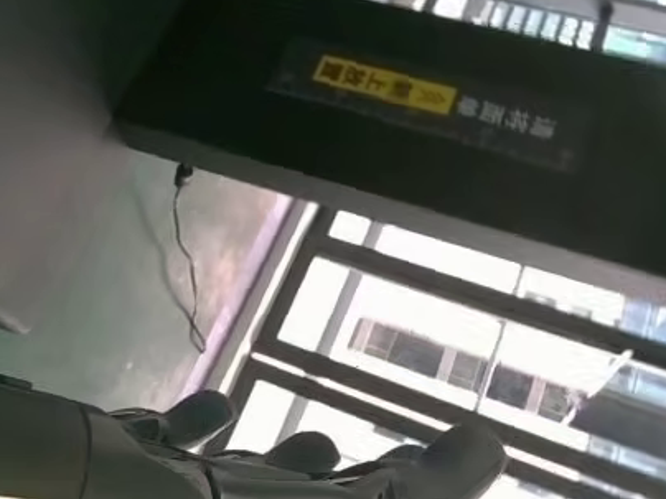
[request] What's the camera depth reading for the spot at pixel <421, 94>? [millimetres] Tell me briefly.
[reply] 477 mm, roughly.
[request] Depth reading at the spot at pixel <201, 56>? [millimetres] Tell me briefly.
[reply] Depth: 516 mm.
[request] Give me the range from the camera to the spot at pixel <310, 165>. [millimetres] Tell me briefly.
[reply] 465 mm or so.
[request] Estimate how far from the lens the spot at pixel <333, 81> is. [millimetres] Tell me briefly.
[reply] Approximately 491 mm.
[request] How much is the distance from the spot at pixel <469, 145> to the spot at pixel <523, 106>? [millimetres] Tell me briefly.
[reply] ~46 mm
[request] Is the spot at pixel <469, 145> out past 900 mm from the camera? Return a boolean.
[reply] False
[request] How far away from the viewer does the spot at pixel <381, 129> sit? [millimetres] Tell me briefly.
[reply] Its depth is about 469 mm.
